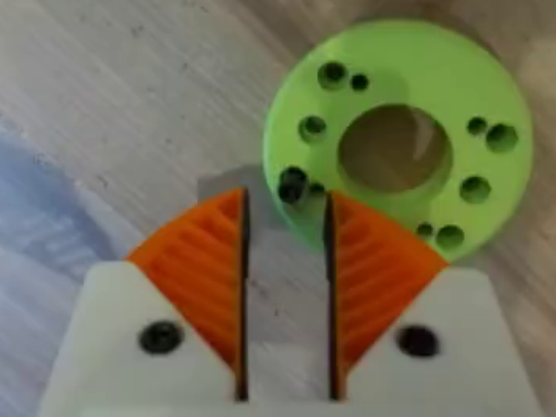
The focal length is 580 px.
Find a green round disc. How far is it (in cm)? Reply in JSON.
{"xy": [394, 62], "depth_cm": 18.2}
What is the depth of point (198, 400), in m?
0.121
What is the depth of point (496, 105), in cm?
18.2
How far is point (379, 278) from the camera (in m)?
0.166
